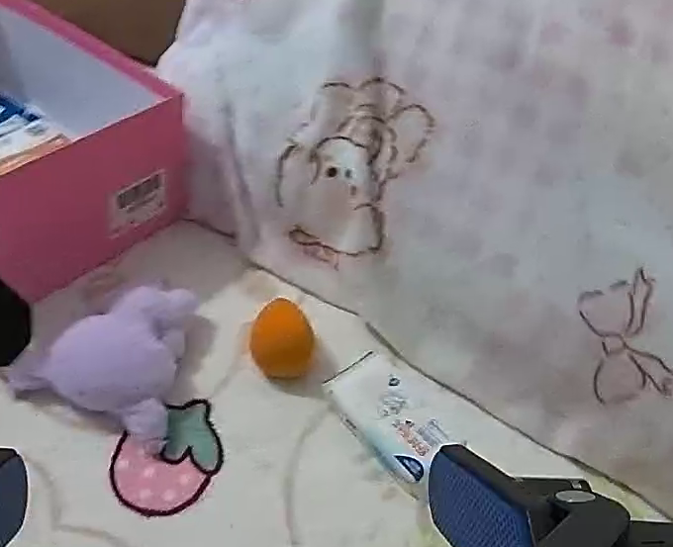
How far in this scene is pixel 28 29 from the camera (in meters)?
0.554

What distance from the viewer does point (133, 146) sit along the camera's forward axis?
446 mm

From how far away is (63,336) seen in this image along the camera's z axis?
39.7cm

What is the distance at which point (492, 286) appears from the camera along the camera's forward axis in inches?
16.53

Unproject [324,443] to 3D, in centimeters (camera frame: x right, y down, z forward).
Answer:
(-0.6, 9.5, 40.7)

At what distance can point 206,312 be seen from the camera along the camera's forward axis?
46.5cm

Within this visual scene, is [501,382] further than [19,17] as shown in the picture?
No

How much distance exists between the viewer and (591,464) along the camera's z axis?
406 mm

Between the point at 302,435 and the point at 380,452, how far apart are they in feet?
0.150

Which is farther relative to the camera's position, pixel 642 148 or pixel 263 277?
pixel 263 277

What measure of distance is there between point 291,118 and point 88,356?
0.660ft

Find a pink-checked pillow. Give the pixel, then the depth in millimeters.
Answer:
[577, 141], 403 millimeters

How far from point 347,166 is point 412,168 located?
4.1 cm

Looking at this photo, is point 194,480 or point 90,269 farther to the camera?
point 90,269

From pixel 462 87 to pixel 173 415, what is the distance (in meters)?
0.257

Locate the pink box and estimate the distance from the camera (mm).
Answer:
(72, 161), 411 mm

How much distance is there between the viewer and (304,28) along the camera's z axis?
1.557 ft

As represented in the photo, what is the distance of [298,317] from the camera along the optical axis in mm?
429

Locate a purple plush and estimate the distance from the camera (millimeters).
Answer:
(122,359), 390 millimeters

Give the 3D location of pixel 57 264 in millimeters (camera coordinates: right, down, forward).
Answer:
(-178, -6, 448)
